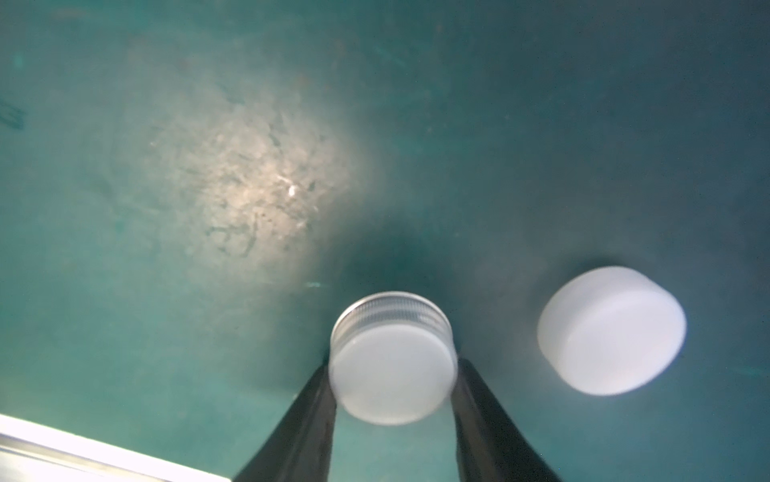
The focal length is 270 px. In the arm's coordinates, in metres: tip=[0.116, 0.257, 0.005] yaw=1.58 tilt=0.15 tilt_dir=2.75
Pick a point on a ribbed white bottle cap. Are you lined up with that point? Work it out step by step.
Ribbed white bottle cap: pixel (392, 367)
Going straight down, the gripper lands at: (387, 380)
Offset right in the picture: about 0.001 m
Offset up in the picture: about 0.018 m
Picture right, in the arm's axes = (cos(yaw), sin(yaw)) = (cos(1.58), sin(1.58)) = (-0.009, 1.000)
Picture up, in the arm's axes = (-sin(yaw), cos(yaw)) = (-1.000, -0.009)
Move = offset right * picture right + offset up * picture up = 0.001 * (-0.009, 1.000) + 0.018 * (-1.000, -0.009) = (-0.018, 0.001) m
Target = tip + move = (0.116, 0.257) + (-0.018, 0.001) = (0.098, 0.258) m
Distance to move = sqrt((-0.018)^2 + 0.001^2) = 0.018 m
Lined up (within 0.02 m)? 0.018 < 0.02, so yes
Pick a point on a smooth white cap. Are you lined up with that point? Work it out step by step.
Smooth white cap: pixel (610, 329)
Going straight down, the gripper lands at: (387, 380)
Offset right in the picture: about 0.062 m
Offset up in the picture: about 0.029 m
Picture right, in the arm's axes = (cos(yaw), sin(yaw)) = (cos(1.58), sin(1.58)) = (-0.009, 1.000)
Picture up, in the arm's axes = (-sin(yaw), cos(yaw)) = (-1.000, -0.009)
Move = offset right * picture right + offset up * picture up = 0.062 * (-0.009, 1.000) + 0.029 * (-1.000, -0.009) = (-0.030, 0.062) m
Target = tip + move = (0.116, 0.257) + (-0.030, 0.062) = (0.086, 0.319) m
Distance to move = sqrt((-0.030)^2 + 0.062^2) = 0.069 m
Lined up (within 0.02 m)? 0.069 >= 0.02, so no
